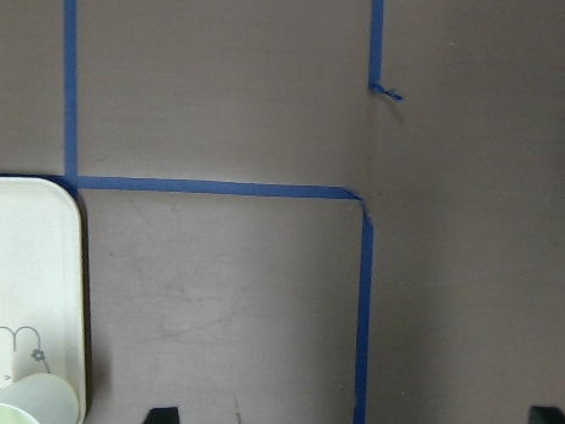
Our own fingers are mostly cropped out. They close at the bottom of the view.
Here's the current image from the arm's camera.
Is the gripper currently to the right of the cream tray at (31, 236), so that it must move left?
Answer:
Yep
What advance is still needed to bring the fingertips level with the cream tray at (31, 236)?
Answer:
27.2 centimetres
